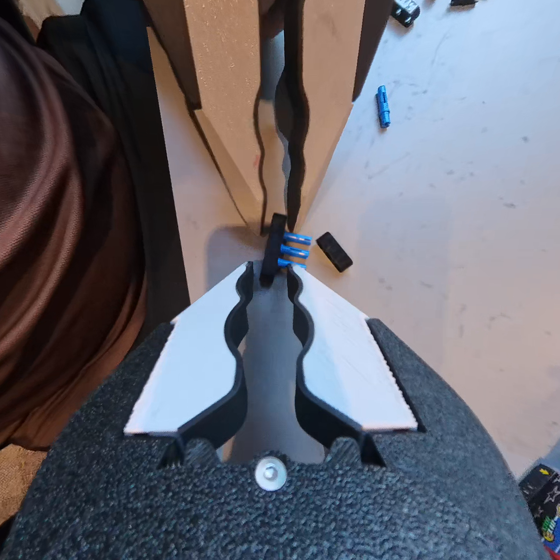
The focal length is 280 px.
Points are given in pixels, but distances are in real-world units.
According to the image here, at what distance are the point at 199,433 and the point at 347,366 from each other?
4.2cm

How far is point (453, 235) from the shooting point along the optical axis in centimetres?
16.5

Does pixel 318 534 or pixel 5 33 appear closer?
pixel 318 534

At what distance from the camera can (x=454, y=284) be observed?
0.525 feet

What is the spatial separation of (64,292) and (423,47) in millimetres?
274

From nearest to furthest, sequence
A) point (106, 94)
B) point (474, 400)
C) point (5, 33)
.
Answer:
point (474, 400) → point (5, 33) → point (106, 94)

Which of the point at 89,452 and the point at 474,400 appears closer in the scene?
the point at 89,452

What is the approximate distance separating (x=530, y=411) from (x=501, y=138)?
15.6 centimetres

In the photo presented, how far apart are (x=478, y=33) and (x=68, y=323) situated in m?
0.325

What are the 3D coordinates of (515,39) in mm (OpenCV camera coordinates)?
(146, -147, 185)

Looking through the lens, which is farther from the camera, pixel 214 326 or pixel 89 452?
pixel 214 326

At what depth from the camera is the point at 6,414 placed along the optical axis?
19.3cm

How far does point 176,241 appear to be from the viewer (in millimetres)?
247

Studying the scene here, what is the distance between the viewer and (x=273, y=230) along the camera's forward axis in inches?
6.07

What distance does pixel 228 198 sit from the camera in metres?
0.166

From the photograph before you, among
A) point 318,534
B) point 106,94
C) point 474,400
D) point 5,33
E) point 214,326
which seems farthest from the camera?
point 106,94

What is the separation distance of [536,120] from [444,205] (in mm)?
78

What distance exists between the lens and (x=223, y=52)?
10.2 cm

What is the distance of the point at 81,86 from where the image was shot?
0.900ft

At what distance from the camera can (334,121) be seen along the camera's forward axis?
127 mm

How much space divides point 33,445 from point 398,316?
32.4cm

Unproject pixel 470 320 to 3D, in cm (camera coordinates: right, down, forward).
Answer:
(10.6, 2.3, 15.7)

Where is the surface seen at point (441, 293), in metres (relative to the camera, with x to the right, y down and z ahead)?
(0.091, 0.008, 0.159)
